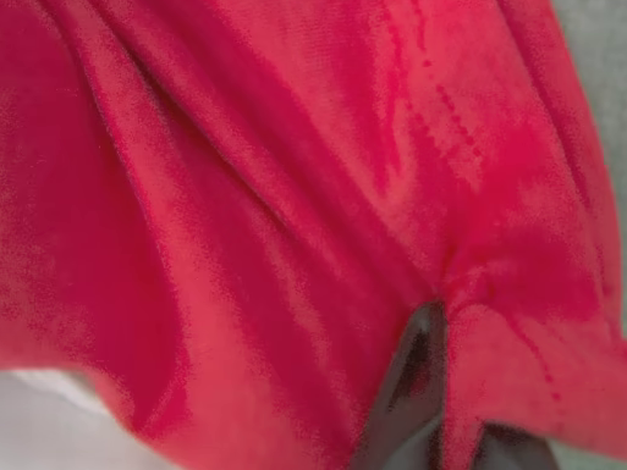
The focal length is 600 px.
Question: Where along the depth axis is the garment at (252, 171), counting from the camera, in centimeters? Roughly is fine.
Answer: 11 centimeters from the camera.

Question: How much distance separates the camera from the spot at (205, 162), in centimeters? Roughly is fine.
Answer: Its depth is about 11 centimeters.

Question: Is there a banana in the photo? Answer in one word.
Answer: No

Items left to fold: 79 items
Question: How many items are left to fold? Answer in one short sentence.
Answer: There are 79 items left to fold.

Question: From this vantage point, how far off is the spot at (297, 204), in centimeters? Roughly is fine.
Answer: Maybe 11 centimeters.

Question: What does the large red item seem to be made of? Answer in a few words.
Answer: Soft fabric

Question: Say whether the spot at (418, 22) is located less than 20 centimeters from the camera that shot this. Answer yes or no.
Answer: yes

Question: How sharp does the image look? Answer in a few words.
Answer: Soft and somewhat blurry

